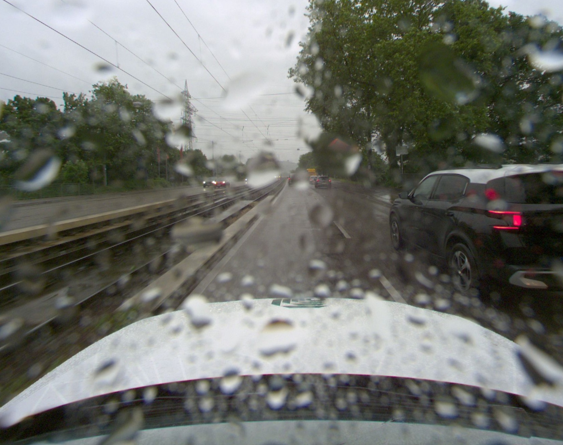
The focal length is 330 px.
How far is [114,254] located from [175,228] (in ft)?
11.5

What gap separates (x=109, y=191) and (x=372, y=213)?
3558 cm

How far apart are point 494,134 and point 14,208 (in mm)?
36488

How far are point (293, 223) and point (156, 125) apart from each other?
43.3m

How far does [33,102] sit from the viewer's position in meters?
35.5

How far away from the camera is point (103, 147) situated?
1496 inches

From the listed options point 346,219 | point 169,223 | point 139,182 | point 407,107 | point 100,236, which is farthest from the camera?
point 139,182

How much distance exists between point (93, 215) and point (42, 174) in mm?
27907

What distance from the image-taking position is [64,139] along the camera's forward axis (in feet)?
118

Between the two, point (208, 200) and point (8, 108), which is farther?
point (8, 108)

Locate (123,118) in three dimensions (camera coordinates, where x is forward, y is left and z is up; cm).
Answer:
(4202, 2037, 1321)

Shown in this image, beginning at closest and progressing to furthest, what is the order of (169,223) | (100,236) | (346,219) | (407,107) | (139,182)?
(100,236)
(346,219)
(169,223)
(407,107)
(139,182)

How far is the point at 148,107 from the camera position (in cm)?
4343

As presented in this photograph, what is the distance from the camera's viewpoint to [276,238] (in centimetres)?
814

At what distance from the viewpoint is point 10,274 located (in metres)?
5.86

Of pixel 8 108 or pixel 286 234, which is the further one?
pixel 8 108

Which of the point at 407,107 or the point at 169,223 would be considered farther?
the point at 407,107

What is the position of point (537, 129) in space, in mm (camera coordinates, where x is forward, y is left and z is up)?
(24906, -20626, 7318)

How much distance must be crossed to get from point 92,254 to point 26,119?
3884 centimetres

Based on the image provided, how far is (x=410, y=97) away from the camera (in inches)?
945

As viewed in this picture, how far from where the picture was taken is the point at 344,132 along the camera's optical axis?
3963 cm

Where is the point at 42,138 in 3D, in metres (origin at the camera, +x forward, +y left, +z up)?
(35.63, 25.56, 8.94)

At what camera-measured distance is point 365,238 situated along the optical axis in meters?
7.88
